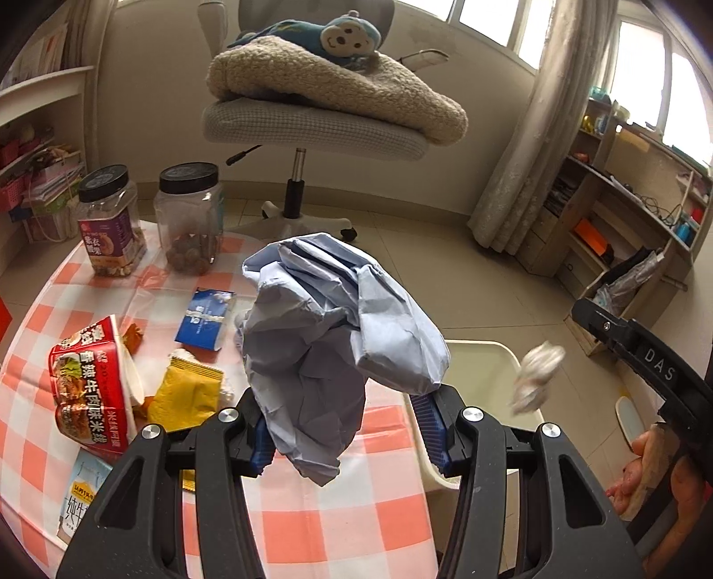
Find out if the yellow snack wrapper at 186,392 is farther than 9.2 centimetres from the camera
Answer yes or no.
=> yes
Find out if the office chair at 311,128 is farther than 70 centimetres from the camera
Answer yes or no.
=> no
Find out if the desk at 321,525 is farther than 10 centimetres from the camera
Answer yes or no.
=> yes
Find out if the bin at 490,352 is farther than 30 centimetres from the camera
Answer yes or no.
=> yes
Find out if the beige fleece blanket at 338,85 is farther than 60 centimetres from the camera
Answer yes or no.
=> no
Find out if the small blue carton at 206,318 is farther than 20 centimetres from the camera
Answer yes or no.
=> yes
